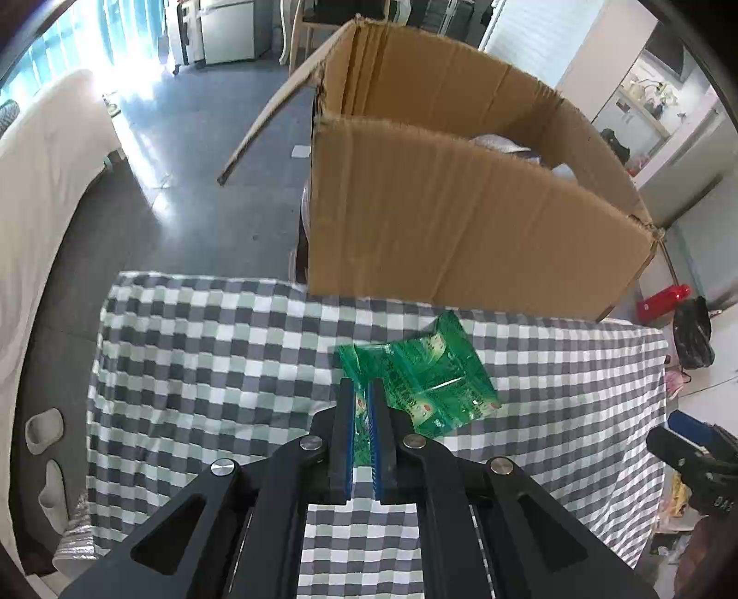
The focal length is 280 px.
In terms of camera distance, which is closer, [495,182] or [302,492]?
[302,492]

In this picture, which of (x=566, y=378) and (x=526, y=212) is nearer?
(x=526, y=212)

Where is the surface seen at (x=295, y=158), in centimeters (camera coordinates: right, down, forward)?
(-26.5, -58.3, 94.6)

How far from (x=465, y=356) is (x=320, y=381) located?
0.269ft

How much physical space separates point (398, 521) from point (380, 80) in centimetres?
41.9

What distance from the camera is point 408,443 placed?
74 mm

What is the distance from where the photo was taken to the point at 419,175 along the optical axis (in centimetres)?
10.9

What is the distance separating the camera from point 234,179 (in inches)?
34.01

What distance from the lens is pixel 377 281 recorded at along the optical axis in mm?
162

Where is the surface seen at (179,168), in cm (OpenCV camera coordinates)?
(-73.7, -56.9, 84.0)

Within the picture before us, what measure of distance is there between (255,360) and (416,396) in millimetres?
89

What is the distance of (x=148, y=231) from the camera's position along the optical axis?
0.735m

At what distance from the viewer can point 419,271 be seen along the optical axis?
0.156m

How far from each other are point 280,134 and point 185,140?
0.447 m

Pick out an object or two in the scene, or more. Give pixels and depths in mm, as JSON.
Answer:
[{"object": "packet", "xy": [425, 383], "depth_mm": 145}, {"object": "box", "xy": [461, 221], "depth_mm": 128}]

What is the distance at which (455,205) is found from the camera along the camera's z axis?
0.393 ft

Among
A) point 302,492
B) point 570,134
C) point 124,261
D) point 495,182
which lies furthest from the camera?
point 124,261

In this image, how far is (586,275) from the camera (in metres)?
0.158
